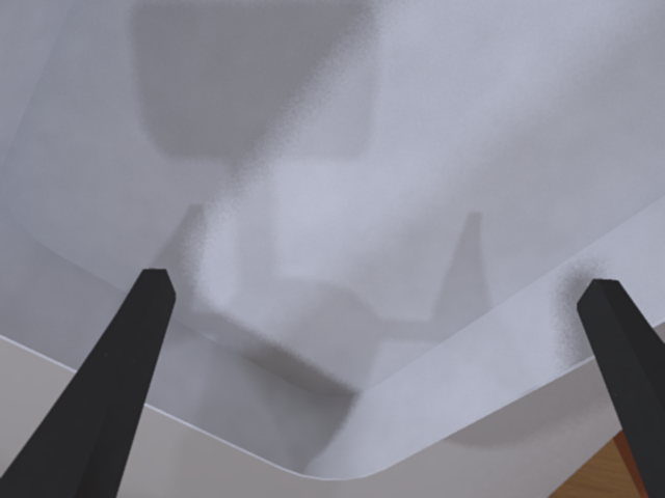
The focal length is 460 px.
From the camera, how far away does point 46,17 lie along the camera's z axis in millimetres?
153

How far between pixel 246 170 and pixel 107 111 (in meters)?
0.060

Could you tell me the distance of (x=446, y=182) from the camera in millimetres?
196

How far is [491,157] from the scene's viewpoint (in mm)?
189

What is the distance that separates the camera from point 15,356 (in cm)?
28.6

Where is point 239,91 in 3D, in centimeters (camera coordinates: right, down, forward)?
(-3.6, -6.1, 17.8)

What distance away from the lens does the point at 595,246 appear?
20.8cm

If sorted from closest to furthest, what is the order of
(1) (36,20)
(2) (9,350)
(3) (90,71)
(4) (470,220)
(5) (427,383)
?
(1) (36,20) → (3) (90,71) → (4) (470,220) → (5) (427,383) → (2) (9,350)

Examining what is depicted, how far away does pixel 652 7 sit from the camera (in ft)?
0.506

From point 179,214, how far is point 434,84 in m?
0.126

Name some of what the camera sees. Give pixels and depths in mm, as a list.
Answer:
- bin (331, 203): 206 mm

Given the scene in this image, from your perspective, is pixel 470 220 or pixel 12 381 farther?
pixel 12 381

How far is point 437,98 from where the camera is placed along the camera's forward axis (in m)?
0.176

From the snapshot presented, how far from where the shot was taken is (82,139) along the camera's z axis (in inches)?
7.63

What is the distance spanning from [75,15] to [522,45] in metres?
0.161

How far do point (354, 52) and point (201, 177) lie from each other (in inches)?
3.34

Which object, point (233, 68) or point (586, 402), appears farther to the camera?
point (586, 402)

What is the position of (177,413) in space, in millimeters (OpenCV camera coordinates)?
(-75, 80, 221)
